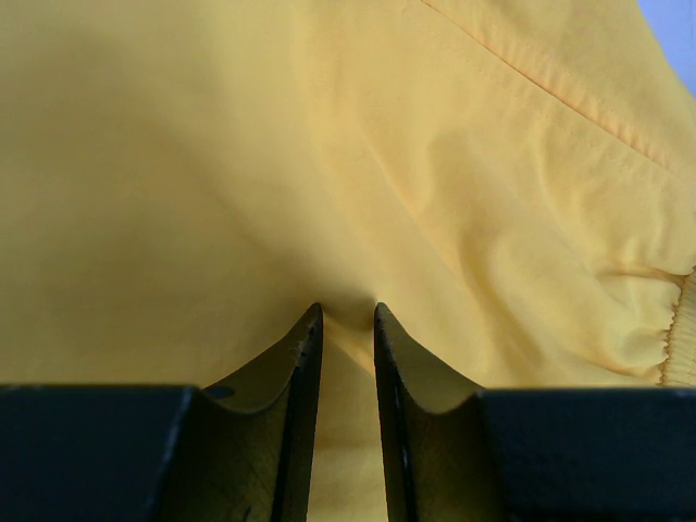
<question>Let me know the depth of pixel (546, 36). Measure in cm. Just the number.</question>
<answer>18.0</answer>
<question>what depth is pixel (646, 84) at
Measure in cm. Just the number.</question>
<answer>19.6</answer>
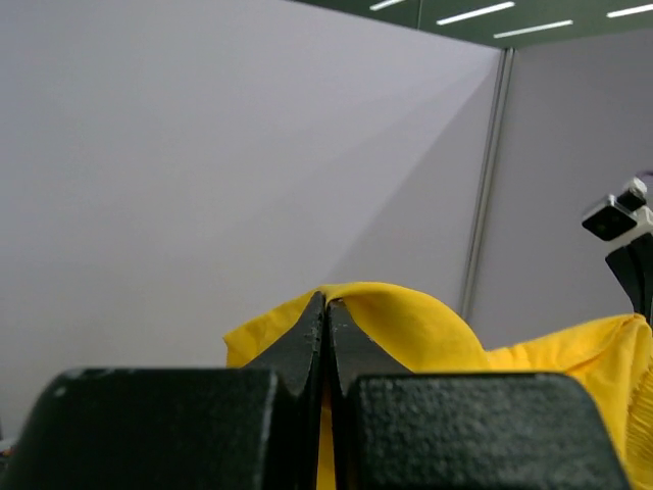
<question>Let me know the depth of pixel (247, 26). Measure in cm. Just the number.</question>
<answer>74.2</answer>
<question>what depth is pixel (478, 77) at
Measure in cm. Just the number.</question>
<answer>102.1</answer>
